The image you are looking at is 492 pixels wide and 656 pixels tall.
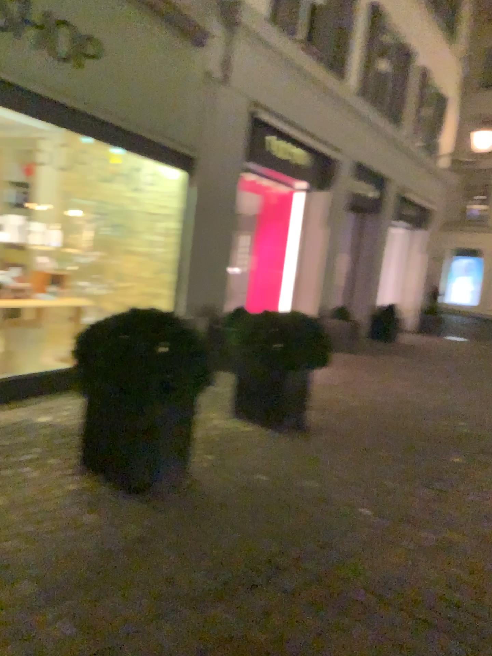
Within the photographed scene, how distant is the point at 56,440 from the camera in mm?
3562

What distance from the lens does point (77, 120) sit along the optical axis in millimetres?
4344

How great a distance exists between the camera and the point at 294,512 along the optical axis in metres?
3.06

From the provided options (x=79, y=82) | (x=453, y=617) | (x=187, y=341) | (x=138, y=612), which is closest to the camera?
(x=138, y=612)

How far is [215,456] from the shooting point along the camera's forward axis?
3.69 metres

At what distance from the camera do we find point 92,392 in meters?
3.26

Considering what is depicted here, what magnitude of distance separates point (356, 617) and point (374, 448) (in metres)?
2.13

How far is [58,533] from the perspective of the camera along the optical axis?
2.55m

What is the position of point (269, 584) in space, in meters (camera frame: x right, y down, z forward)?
(0.10, 1.14, 2.37)

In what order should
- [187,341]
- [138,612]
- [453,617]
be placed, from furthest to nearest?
[187,341], [453,617], [138,612]

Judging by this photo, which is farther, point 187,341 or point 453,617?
point 187,341

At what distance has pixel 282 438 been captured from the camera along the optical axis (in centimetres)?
423

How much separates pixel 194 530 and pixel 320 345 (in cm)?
209

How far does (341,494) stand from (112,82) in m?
3.70

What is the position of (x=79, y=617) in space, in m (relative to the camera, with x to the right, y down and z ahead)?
(-0.61, 1.10, 2.03)

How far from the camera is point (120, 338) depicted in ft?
10.1

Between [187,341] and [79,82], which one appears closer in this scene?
[187,341]

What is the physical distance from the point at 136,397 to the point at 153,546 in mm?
830

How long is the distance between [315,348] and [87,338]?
1.91m

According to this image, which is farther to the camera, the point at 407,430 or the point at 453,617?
the point at 407,430

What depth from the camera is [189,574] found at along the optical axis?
2385 mm

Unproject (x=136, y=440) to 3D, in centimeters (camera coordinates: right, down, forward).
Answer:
(-63, 69, 314)

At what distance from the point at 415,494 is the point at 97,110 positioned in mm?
3769
